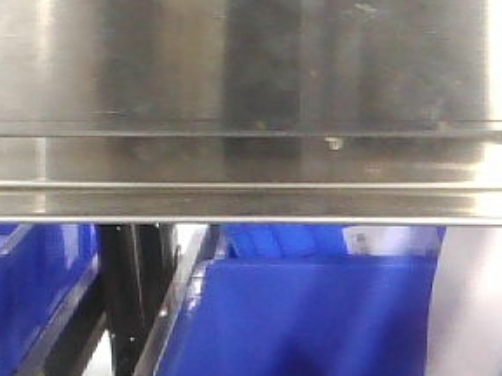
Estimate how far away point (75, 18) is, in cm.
26.8
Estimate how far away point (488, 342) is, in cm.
84.7
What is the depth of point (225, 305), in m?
0.900
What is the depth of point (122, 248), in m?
1.254
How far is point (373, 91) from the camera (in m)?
0.271
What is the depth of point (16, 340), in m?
0.969
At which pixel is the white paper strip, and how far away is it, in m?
(488, 281), 0.842 m
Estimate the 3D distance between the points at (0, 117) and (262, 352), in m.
0.686
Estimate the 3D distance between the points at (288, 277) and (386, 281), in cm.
10.1
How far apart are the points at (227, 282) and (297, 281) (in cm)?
7.3
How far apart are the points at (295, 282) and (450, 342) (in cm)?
17.0
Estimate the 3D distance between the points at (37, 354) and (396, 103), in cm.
86.6
